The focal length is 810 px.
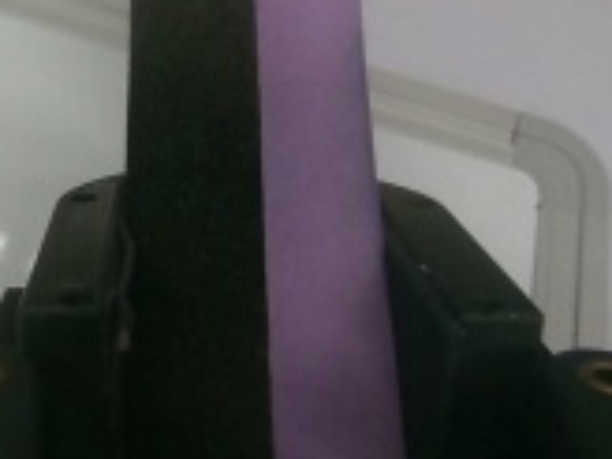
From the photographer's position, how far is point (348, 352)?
8.7 cm

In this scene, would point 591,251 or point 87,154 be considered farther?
point 591,251

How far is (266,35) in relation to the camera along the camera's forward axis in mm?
102

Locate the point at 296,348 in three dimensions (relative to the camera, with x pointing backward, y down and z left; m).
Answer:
(-0.087, 0.013, 0.001)

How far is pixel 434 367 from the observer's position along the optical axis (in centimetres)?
7.9

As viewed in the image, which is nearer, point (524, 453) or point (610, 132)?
point (524, 453)

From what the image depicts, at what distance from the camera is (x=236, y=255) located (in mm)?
90

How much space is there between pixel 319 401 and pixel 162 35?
1.96 inches

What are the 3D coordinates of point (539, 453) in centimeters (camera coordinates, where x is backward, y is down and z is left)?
(-7.3, 1.9, -1.9)

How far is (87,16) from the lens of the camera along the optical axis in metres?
0.205

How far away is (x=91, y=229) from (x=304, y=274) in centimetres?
2.4

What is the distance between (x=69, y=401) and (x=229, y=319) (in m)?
0.021

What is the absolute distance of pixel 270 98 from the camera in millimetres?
98

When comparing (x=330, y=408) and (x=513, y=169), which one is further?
(x=513, y=169)

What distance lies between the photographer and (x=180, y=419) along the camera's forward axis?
0.082 m

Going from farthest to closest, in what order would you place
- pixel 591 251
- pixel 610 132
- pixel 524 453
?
pixel 610 132 > pixel 591 251 > pixel 524 453

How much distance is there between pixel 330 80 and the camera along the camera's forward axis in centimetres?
9.9

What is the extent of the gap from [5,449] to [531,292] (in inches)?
6.35

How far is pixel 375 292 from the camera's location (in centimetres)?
9.0

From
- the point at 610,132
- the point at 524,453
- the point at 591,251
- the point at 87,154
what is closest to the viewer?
the point at 524,453

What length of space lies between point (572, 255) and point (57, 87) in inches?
5.19

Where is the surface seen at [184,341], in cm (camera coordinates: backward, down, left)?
(-8.5, 1.2, 1.3)
